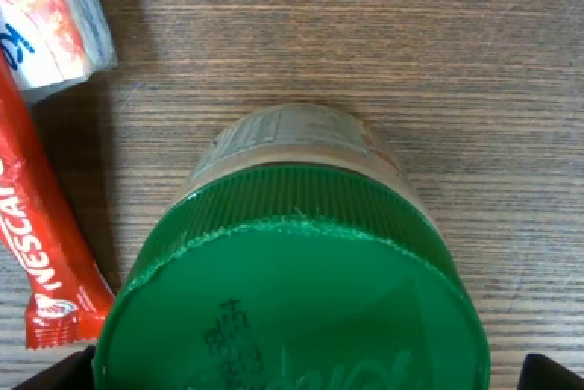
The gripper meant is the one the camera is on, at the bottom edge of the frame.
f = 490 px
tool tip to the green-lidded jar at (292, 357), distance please It measures 1.9 cm.
